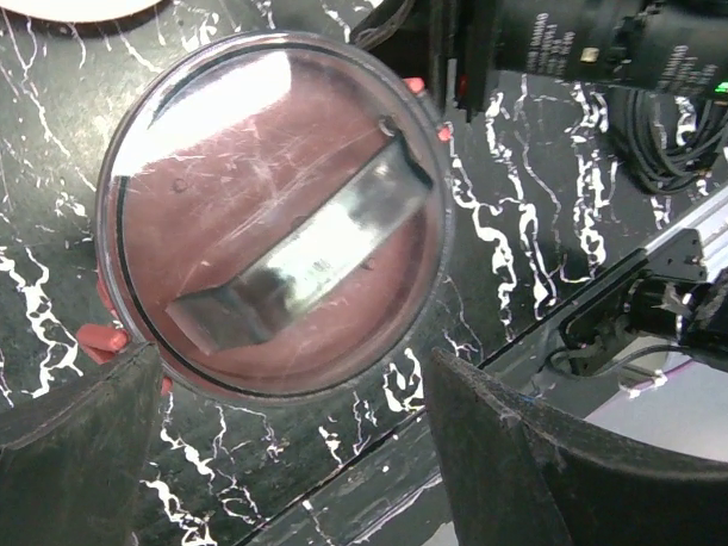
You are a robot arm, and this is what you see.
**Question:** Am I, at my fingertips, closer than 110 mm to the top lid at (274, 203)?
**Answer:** Yes

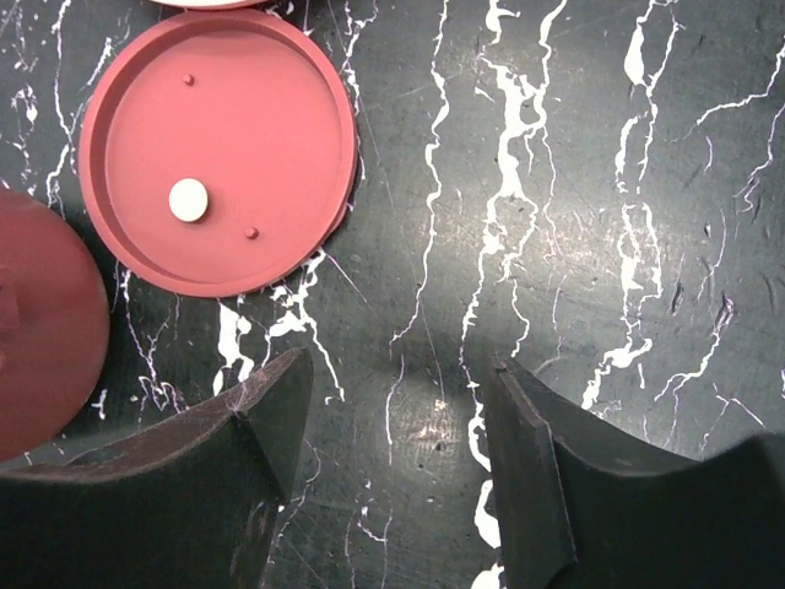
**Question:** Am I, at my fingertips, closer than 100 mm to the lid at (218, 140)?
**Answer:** No

